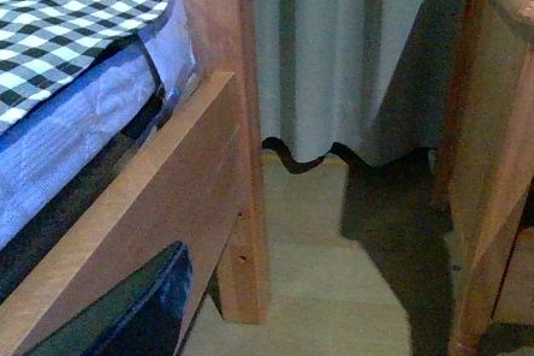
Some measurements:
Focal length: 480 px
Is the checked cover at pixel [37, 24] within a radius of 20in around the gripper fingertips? Yes
